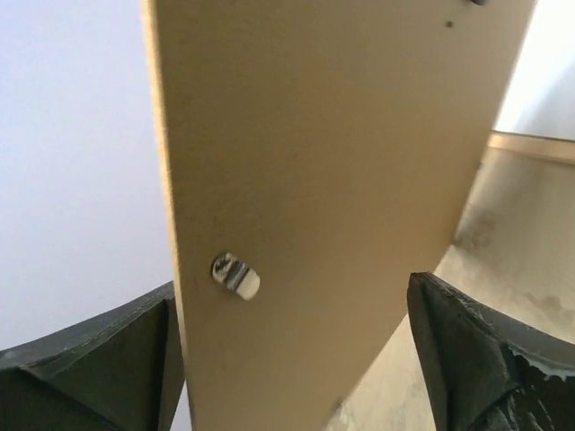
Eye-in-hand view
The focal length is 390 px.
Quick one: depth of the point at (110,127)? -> ~21 inches.
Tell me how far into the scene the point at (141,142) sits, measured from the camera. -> ~21 inches.
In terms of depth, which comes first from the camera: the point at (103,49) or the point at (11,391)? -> The point at (11,391).
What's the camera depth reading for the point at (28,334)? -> ~20 inches.
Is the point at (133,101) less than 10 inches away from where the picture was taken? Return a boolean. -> False
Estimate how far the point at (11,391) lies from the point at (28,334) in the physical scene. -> ~21 inches.
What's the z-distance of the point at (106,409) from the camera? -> ~4 inches.
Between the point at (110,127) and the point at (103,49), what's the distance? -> ~4 inches.
